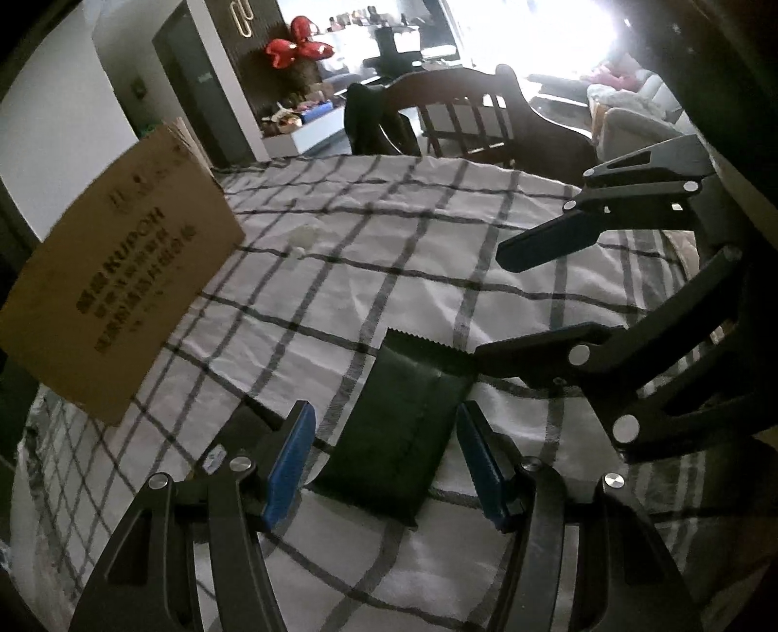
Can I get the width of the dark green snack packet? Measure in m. 0.045 meters
